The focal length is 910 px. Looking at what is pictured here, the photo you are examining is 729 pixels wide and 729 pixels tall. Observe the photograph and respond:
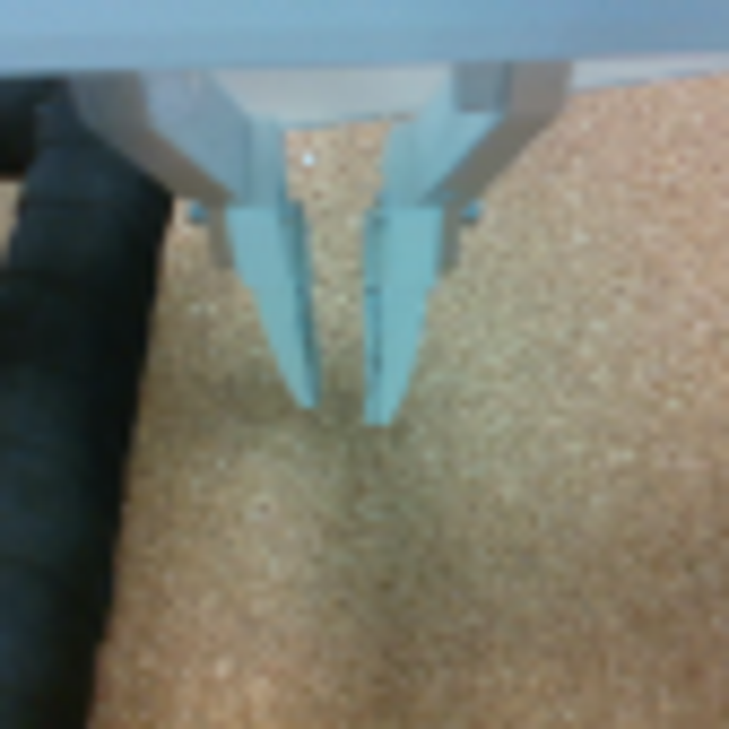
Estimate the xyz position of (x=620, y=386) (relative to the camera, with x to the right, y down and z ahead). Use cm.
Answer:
(8.8, 0.7, 32.6)

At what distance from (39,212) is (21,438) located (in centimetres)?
5.2

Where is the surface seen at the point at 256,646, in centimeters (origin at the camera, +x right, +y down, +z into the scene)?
(-3.7, 8.9, 29.0)

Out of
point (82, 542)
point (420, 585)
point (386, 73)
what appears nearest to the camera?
point (82, 542)

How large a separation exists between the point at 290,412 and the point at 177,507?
0.175ft

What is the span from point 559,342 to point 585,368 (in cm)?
1.5

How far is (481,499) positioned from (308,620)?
7.0 cm

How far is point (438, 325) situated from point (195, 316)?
0.10 m

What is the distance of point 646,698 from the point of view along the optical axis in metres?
0.26

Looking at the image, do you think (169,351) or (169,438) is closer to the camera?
(169,438)

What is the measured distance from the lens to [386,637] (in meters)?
0.28

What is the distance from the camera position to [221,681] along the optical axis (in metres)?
0.28

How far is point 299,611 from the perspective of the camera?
0.966ft

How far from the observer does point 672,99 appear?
0.41m

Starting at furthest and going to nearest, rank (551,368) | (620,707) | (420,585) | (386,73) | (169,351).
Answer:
1. (386,73)
2. (169,351)
3. (551,368)
4. (420,585)
5. (620,707)

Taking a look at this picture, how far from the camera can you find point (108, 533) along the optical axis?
156 millimetres

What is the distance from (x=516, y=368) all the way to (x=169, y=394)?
0.13 m

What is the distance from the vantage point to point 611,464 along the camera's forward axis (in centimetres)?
30.9

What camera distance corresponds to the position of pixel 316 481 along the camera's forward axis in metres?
0.32

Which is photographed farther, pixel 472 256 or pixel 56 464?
pixel 472 256

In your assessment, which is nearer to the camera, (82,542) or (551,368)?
(82,542)

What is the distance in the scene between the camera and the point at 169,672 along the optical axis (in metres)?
0.29

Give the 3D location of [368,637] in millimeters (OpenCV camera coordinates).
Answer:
(-1, 85, 286)
